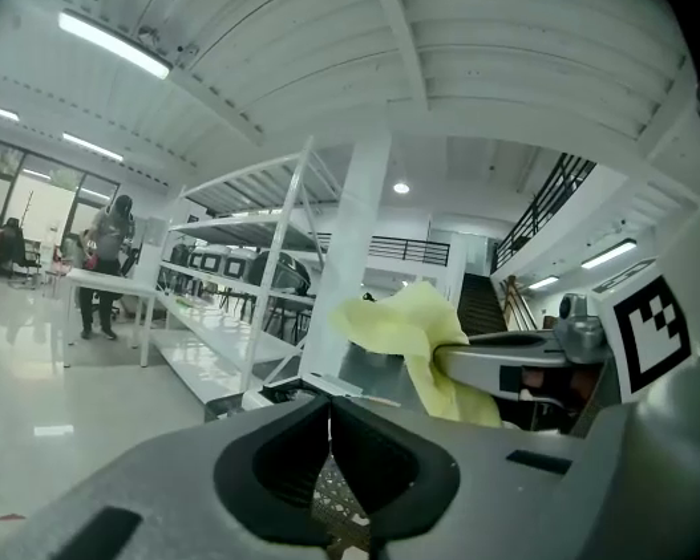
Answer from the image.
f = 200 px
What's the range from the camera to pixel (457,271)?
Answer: Approx. 119.3 inches.
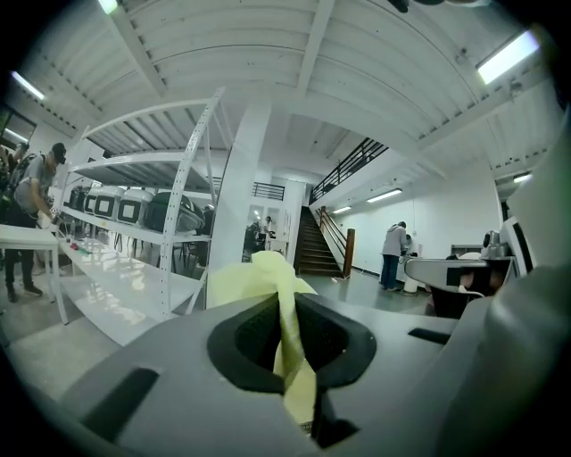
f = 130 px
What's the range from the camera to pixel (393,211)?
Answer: Approx. 120.7 inches.
